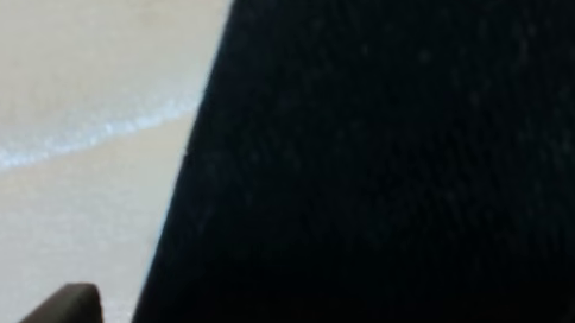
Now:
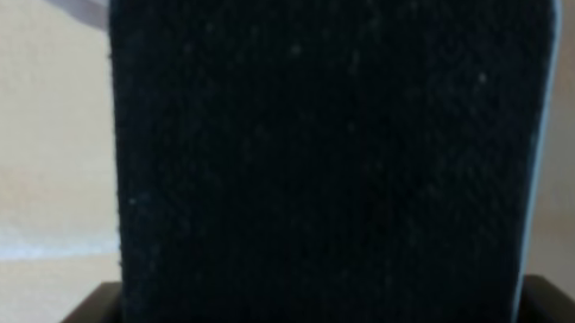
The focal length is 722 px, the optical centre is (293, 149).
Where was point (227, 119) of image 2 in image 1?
moved
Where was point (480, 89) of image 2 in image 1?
moved
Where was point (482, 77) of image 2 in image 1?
moved
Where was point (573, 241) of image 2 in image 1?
out of view
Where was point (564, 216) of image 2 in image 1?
out of view
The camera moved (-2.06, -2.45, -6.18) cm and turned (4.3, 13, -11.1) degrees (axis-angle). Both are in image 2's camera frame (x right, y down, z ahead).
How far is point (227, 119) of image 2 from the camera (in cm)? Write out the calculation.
In image 1: it moved, so can't triangulate
Depth by eye ≈ 9.6 cm
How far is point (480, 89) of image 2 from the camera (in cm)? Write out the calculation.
In image 1: it moved, so can't triangulate
Depth by eye ≈ 9.4 cm
